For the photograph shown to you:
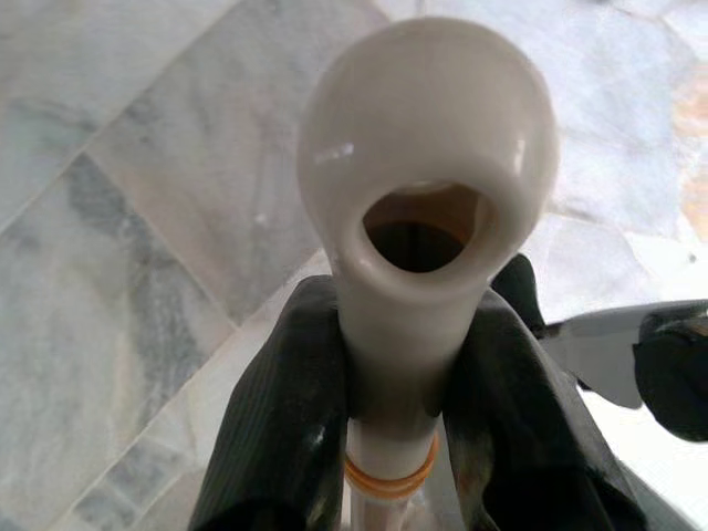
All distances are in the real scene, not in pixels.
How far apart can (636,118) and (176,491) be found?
33.17 inches

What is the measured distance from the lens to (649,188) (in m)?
0.66

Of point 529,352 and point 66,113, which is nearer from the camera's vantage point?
point 529,352

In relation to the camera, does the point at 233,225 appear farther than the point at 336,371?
Yes

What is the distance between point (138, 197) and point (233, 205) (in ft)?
0.41

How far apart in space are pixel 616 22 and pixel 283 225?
559 mm

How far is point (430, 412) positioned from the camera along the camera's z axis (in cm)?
8.1

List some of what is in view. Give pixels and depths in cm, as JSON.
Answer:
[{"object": "white broom handle", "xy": [426, 199], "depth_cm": 6.4}]

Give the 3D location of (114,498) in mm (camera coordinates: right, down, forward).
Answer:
(-335, 325, 619)

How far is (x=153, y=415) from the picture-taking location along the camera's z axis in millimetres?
617

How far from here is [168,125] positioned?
604 millimetres

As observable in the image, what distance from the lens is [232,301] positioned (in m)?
0.62

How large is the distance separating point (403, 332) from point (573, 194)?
0.67 meters

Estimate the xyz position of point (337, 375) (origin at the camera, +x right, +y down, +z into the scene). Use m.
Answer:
(-0.003, 0.016, 0.064)

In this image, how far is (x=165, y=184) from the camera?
1.988 ft

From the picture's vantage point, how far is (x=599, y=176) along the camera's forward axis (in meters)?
0.65

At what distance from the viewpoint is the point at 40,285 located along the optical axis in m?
0.60
